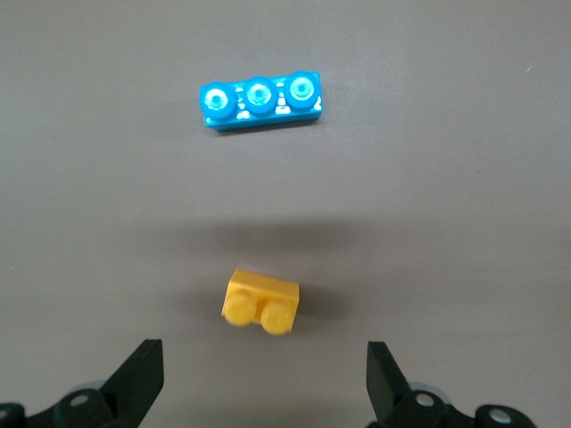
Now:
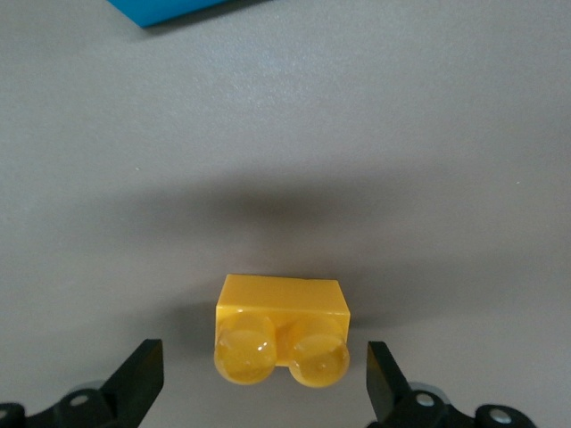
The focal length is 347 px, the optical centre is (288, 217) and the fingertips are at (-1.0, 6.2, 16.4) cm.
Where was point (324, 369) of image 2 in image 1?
[278, 323]
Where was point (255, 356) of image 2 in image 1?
[244, 311]
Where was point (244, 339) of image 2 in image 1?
[240, 301]
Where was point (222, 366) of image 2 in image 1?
[226, 312]
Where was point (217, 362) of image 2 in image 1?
[223, 310]
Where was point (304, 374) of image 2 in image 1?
[268, 324]
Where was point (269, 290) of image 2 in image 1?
[258, 280]
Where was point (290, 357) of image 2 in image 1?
[262, 314]
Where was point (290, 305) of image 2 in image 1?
[268, 289]
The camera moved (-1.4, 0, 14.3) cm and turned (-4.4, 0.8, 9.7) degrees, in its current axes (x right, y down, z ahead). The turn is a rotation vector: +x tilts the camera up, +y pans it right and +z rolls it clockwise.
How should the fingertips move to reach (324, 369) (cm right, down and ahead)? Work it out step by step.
Match in image 1: (278, 323)
Lens distortion: small
With the camera's turn undone = (278, 323) rotated by (4.4, -0.8, -9.7) degrees = (289, 295)
Disparity in y = 295 − 369 = -74 px
Pixels from centre = 295 − 217 = 78 px
Depth = (focal length × move down − pixels from centre × move ahead) ÷ disparity = (347 × 0 − 78 × 14.3) ÷ (-74) = (0 − 1115.4) ÷ (-74) = -1115.4 ÷ (-74) = 15.1 cm
Right of the camera = (x − centre x) × depth ÷ focal length = (324 − 288) × 15.1 ÷ 347 = 1.6 cm
Down from the camera = (y − centre y) × depth ÷ focal length = (369 − 217) × 15.1 ÷ 347 = 6.6 cm
Offset = (right, down, depth) − fingertips = (1.6, 6.6, 15.1) − (-1.0, 6.2, 16.4) = (2.6, 0.4, -1.3) cm
Is that point where the fingertips would close? maybe
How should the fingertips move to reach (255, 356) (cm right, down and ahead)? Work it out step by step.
Match in image 1: (244, 311)
Lens distortion: small
With the camera's turn undone = (244, 311) rotated by (4.4, -0.8, -9.7) degrees = (254, 289)
Disparity in y = 289 − 356 = -67 px
Pixels from centre = 289 − 217 = 72 px
Depth = (focal length × move down − pixels from centre × move ahead) ÷ disparity = (347 × 0 − 72 × 14.3) ÷ (-67) = (0 − 1029.6) ÷ (-67) = -1029.6 ÷ (-67) = 15.4 cm
Right of the camera = (x − centre x) × depth ÷ focal length = (255 − 288) × 15.4 ÷ 347 = -1.5 cm
Down from the camera = (y − centre y) × depth ÷ focal length = (356 − 217) × 15.4 ÷ 347 = 6.2 cm
Offset = (right, down, depth) − fingertips = (-1.5, 6.2, 15.4) − (-1.0, 6.2, 16.4) = (-0.5, 0.0, -1.0) cm
Is that point where the fingertips would close? yes
